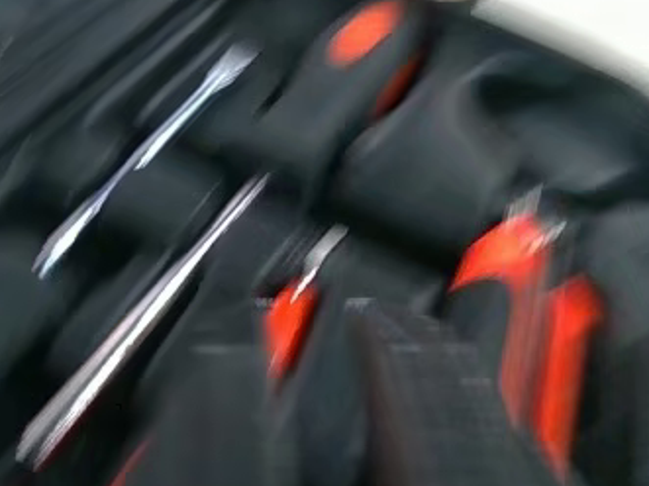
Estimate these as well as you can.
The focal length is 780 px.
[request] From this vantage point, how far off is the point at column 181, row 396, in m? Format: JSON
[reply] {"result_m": 0.074}
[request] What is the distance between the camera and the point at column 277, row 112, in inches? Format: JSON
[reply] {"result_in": 6.2}
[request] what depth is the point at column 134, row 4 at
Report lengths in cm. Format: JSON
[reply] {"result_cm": 16.2}
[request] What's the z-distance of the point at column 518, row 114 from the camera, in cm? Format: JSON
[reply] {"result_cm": 18.0}
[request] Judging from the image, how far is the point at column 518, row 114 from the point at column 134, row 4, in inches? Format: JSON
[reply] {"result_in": 3.5}
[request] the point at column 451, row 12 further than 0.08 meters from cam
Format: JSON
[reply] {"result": true}
